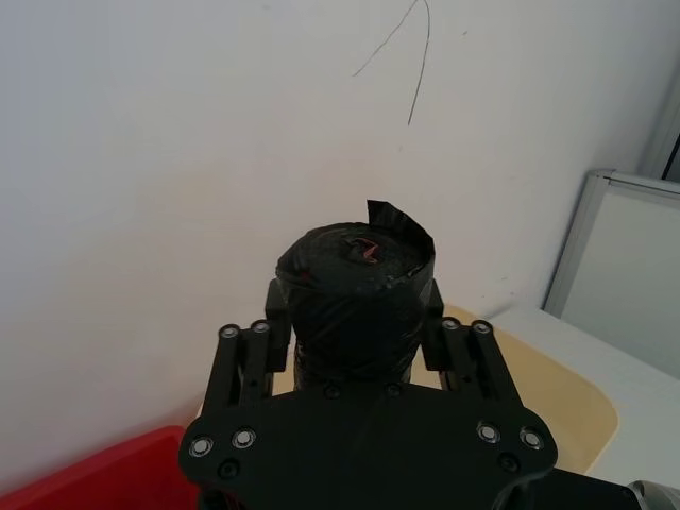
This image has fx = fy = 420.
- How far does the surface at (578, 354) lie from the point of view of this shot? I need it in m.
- 0.590 m.
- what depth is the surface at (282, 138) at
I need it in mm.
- 322 mm.
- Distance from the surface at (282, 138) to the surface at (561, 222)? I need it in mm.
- 539 mm.
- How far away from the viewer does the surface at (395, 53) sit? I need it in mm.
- 348 mm.
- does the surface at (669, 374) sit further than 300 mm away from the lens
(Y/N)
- Y.
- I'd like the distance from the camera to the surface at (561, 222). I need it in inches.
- 26.6 in.
